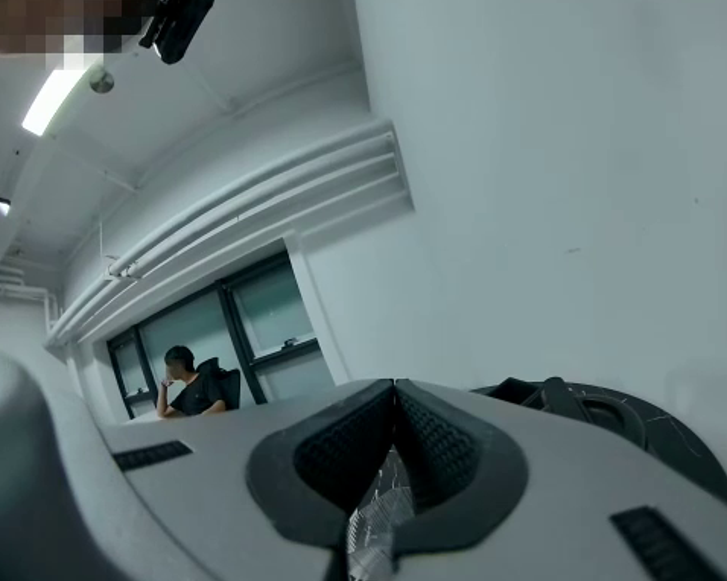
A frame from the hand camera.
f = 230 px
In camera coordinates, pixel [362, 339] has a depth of 168.3 centimeters.
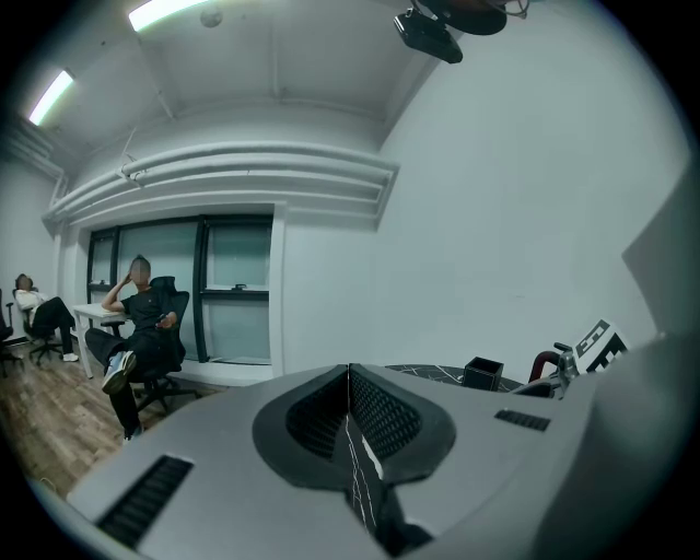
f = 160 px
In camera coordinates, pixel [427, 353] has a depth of 86.6 centimeters.
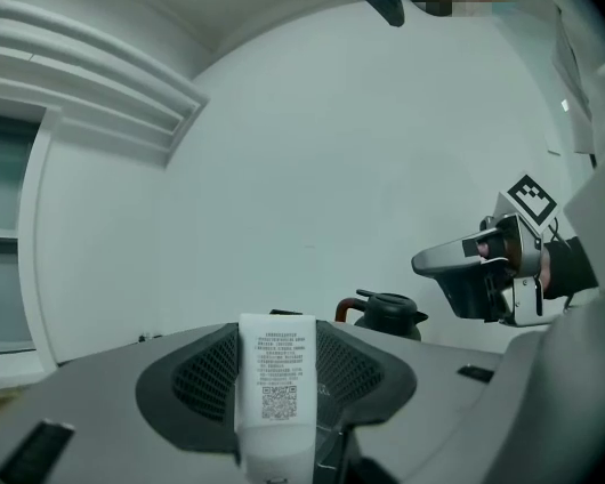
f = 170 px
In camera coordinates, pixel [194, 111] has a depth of 94.6 centimeters.
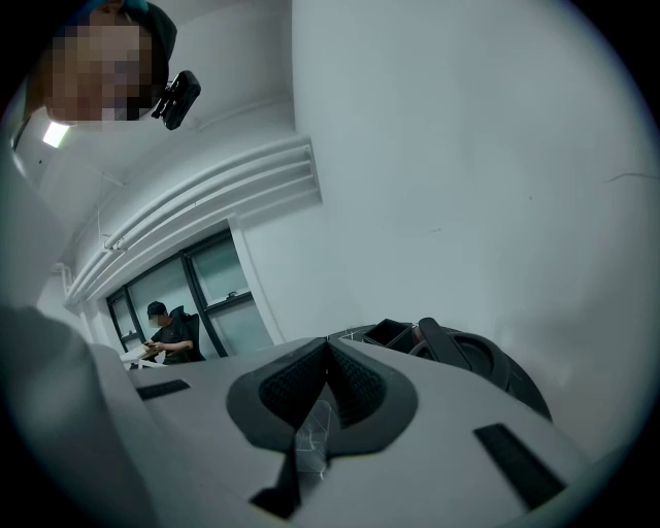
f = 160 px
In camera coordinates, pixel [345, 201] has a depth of 92.7 centimeters.
